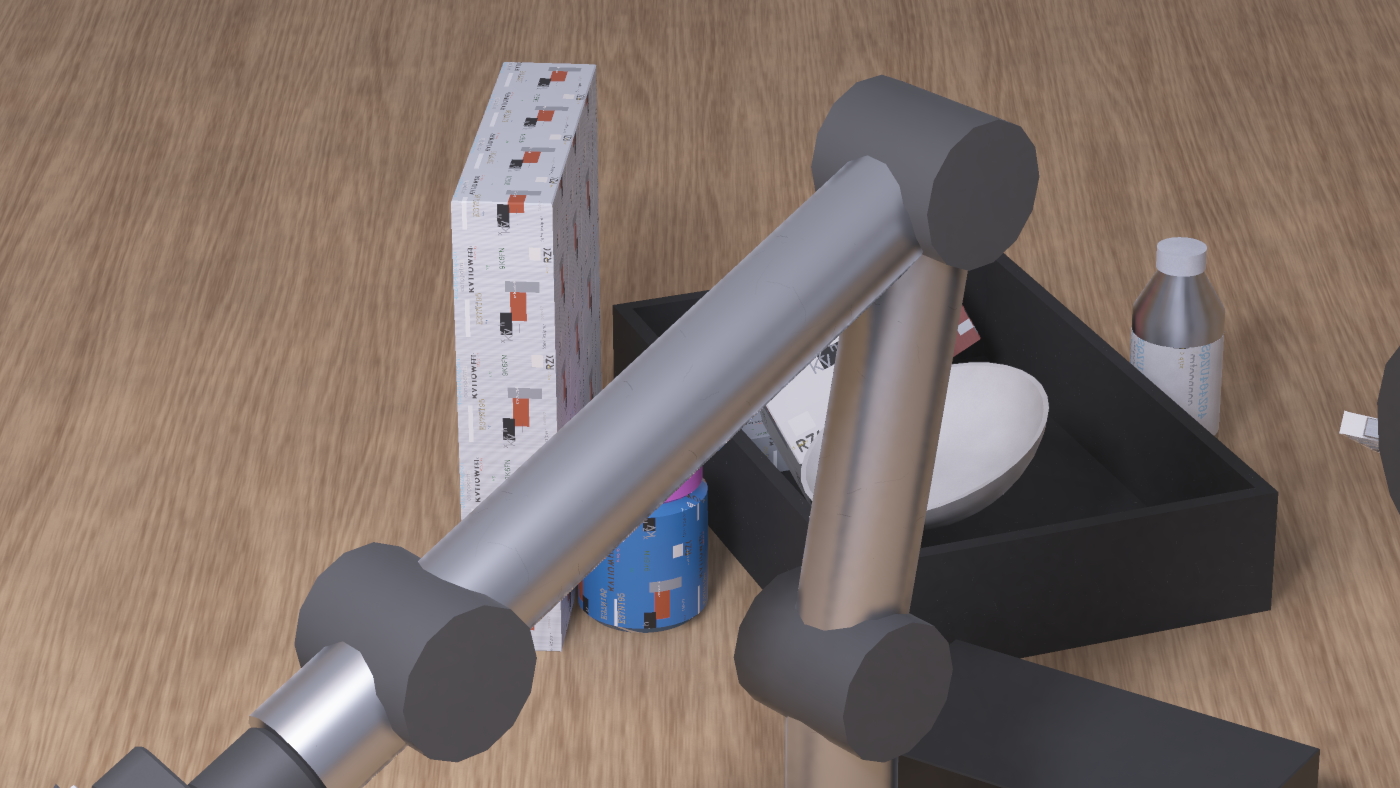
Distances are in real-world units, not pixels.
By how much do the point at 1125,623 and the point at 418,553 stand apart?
0.417 m

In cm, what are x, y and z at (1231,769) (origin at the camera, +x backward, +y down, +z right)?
(-202.5, 19.0, 26.8)

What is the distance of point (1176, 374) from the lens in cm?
241.9

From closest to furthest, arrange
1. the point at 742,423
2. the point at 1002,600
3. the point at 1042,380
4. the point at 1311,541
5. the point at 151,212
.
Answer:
the point at 742,423, the point at 1002,600, the point at 1311,541, the point at 1042,380, the point at 151,212

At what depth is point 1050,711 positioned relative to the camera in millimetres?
2080

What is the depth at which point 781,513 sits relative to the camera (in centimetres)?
225.2

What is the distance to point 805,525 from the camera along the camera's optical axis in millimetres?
2218

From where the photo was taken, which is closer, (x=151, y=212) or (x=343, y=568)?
(x=343, y=568)

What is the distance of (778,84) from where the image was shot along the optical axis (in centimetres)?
304.5

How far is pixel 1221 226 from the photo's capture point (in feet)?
9.150

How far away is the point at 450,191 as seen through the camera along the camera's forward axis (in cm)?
285.3

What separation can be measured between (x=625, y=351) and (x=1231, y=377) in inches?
15.58

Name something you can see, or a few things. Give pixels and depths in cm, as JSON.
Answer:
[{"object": "box", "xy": [527, 280], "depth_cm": 214.2}]

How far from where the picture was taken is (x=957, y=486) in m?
2.280

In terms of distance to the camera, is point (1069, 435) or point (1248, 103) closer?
point (1069, 435)

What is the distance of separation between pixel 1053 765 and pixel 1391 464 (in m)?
0.263

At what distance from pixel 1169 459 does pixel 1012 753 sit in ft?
1.185

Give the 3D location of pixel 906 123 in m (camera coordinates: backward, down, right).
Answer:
(-1.771, -0.119, 0.091)
